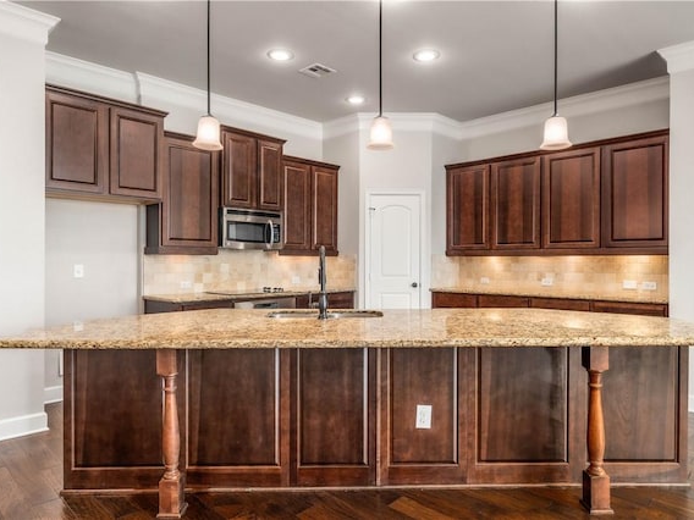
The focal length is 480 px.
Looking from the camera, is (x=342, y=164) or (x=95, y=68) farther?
(x=342, y=164)

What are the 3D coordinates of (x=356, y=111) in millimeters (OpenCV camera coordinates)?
(109, -1734, 5651)

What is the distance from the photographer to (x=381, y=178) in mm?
5748

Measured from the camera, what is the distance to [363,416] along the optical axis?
2.54 m

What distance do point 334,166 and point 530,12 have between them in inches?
116

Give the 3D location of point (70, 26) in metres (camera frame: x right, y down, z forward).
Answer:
(-2.05, -1.73, 3.61)

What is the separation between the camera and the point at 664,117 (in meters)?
4.55

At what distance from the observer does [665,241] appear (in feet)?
13.7

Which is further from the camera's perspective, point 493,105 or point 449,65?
point 493,105

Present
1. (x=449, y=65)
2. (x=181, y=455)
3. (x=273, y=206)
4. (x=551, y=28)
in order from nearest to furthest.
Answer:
(x=181, y=455) → (x=551, y=28) → (x=449, y=65) → (x=273, y=206)

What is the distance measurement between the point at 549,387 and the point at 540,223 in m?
2.92

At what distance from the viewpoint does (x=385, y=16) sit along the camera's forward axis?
11.3ft

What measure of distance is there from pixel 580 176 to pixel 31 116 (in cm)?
474

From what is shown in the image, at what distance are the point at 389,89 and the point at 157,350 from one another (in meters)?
3.60

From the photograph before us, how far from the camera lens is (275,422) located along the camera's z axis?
2528 mm

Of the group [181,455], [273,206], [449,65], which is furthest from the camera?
[273,206]

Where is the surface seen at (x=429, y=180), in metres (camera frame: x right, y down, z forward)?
(0.98, -0.95, 5.74)

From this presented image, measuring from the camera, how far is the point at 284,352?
2513 mm

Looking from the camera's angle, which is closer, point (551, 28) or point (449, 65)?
point (551, 28)

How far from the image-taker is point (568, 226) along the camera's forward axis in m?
4.87

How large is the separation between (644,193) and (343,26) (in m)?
3.01

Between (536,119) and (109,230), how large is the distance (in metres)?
4.64

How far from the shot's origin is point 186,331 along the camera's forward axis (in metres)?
2.26
